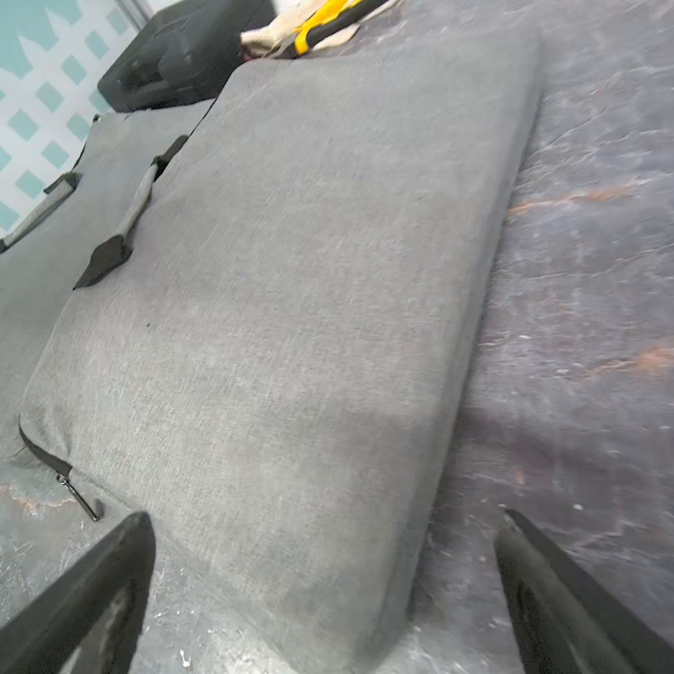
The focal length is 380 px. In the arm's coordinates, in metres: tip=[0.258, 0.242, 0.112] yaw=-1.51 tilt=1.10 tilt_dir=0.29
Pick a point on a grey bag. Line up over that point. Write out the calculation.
Grey bag: pixel (248, 380)
Going straight down, the gripper lands at: (409, 568)
Error right in the picture ≈ -0.076 m
Error up in the picture ≈ 0.085 m
Picture right, in the arm's axes = (cos(yaw), sin(yaw)) = (cos(-1.51), sin(-1.51)) = (0.061, -0.998)
Picture up, in the arm's axes = (-sin(yaw), cos(yaw)) = (0.998, 0.061)
Move = error right × picture right + error up × picture up = -0.076 × (0.061, -0.998) + 0.085 × (0.998, 0.061) = (0.080, 0.081) m
Target = tip + move = (0.258, 0.242) + (0.080, 0.081) = (0.338, 0.323) m
Length of the move = √(0.080² + 0.081²) = 0.114 m
Lined up before the move (within 0.02 m)? 0.114 ≥ 0.02, so no
